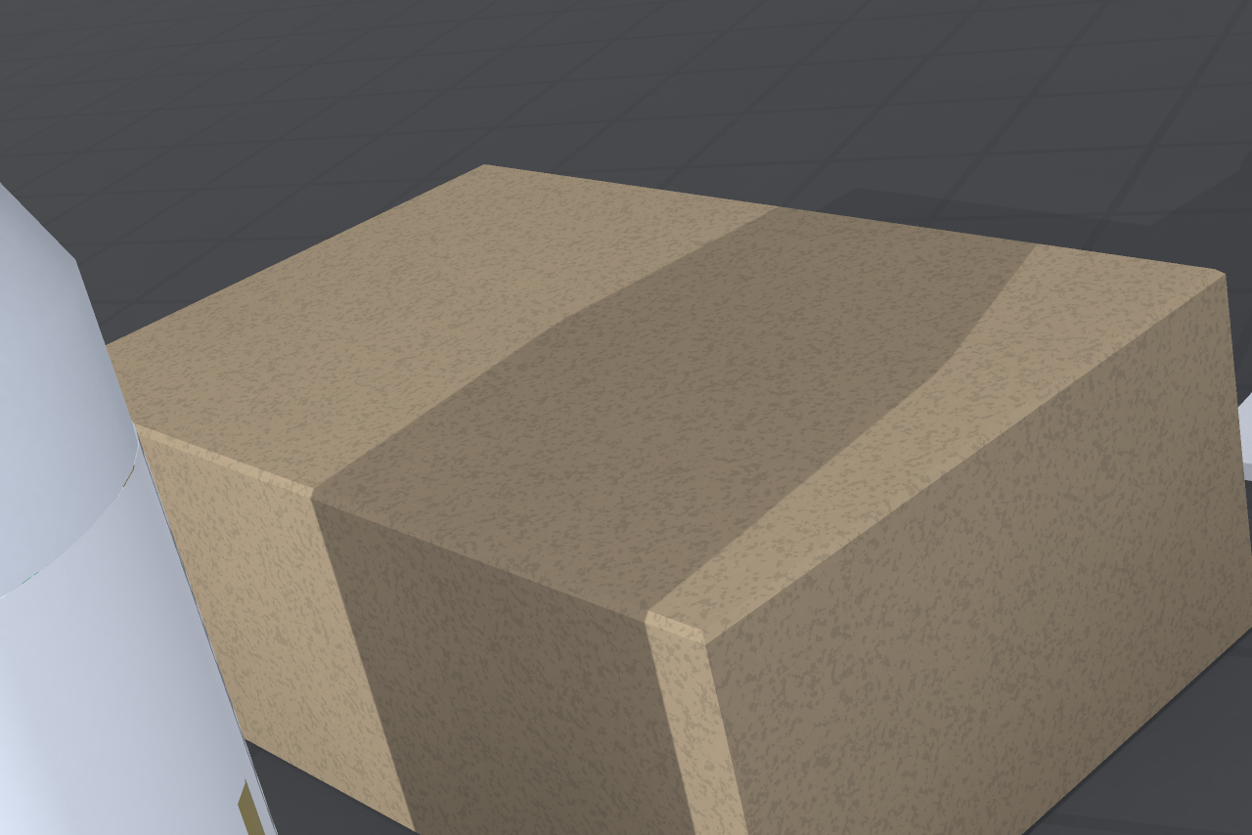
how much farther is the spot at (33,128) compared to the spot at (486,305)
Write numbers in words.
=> fourteen inches
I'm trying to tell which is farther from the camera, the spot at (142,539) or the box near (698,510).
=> the box near (698,510)
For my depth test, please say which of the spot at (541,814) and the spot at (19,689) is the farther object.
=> the spot at (541,814)
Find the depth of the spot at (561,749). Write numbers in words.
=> eight inches
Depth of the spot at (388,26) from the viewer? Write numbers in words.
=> twenty-five inches
